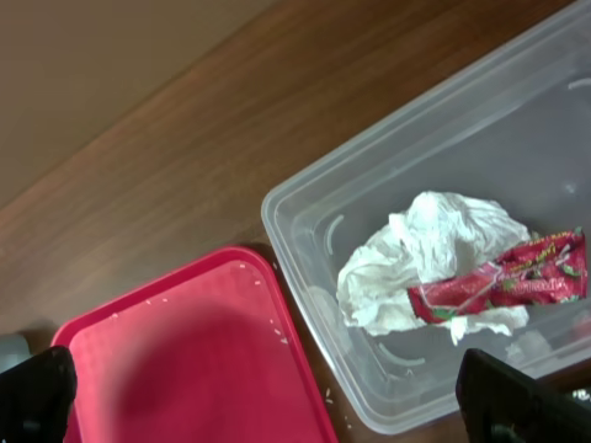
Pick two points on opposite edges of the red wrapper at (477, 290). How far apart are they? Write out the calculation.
Physical size ≈ 13.2 cm
Edge pixels: (413, 308), (584, 262)
Apparent size = √((584 − 413)² + (308 − 262)²) = 177 px
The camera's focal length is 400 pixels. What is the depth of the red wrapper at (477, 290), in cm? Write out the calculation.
Depth = focal length × physical size / apparent size = 400 × 13.2 / 177 = 29.8 cm
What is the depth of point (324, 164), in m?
0.30
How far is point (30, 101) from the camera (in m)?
0.43
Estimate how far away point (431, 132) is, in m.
0.34
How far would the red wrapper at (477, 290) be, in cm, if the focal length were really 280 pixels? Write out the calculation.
Depth = focal length × physical size / apparent size = 280 × 13.2 / 177 = 20.9 cm
